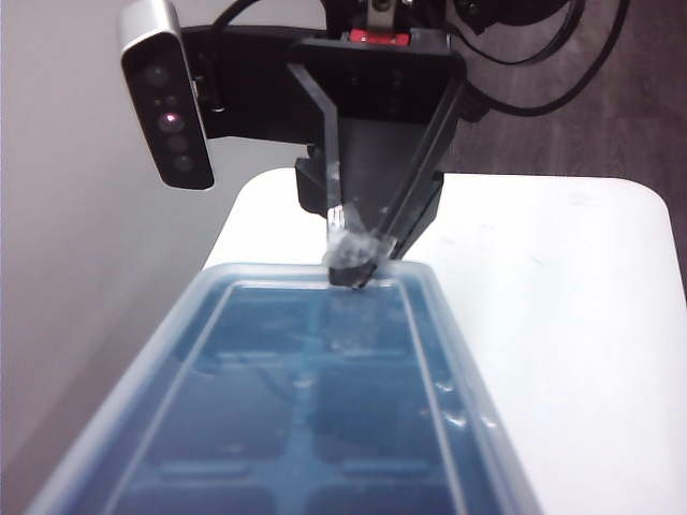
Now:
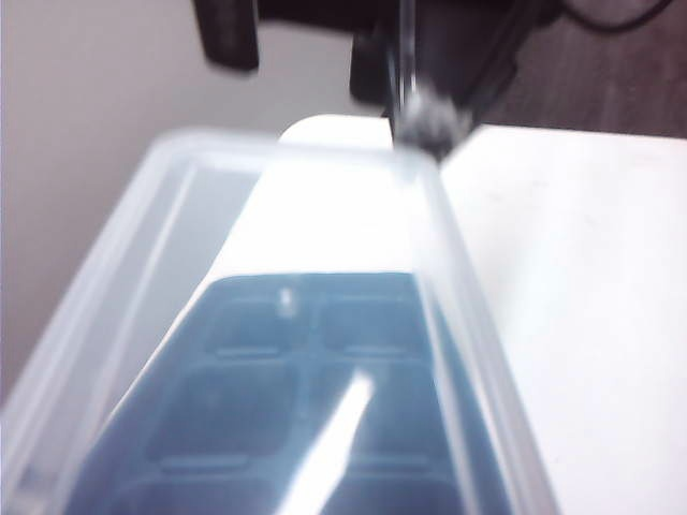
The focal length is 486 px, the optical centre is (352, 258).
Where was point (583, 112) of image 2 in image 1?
[532, 151]
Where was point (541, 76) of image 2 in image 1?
[491, 119]
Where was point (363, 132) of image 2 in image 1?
hidden
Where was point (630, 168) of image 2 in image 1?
[574, 208]
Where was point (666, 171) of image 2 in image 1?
[607, 209]
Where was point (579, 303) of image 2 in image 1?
[537, 339]
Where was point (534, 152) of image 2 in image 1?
[485, 197]
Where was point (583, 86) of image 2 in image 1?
[530, 127]
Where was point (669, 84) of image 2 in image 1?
[609, 121]
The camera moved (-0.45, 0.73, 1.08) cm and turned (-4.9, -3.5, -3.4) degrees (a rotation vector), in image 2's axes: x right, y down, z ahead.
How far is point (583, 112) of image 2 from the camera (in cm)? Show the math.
Same point in image 1: (532, 151)
Lens distortion: small
With the camera's turn undone = (532, 151) rotated by (4.9, 3.5, 3.4) degrees = (579, 116)
Disparity in x = 579 − 583 = -4 px, too small to triangulate
Estimated depth ≈ 161.6 cm
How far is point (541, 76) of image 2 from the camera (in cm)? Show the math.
Same point in image 1: (491, 119)
Lens distortion: small
With the camera's turn undone = (491, 119) rotated by (4.9, 3.5, 3.4) degrees = (538, 79)
Disparity in x = 538 − 541 = -3 px, too small to triangulate
Estimated depth ≈ 178.8 cm
